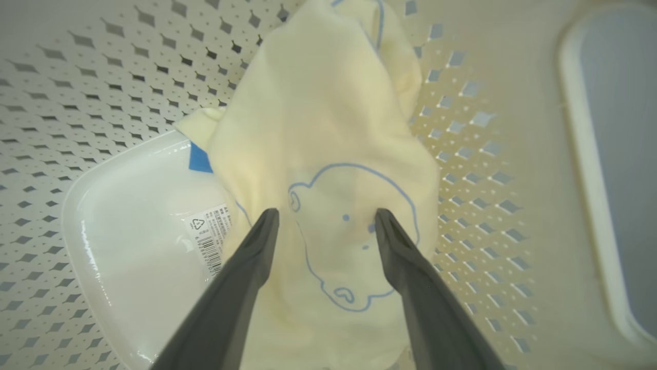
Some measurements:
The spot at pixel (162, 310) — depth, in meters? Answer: 0.205 m
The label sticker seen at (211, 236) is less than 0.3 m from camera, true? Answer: yes
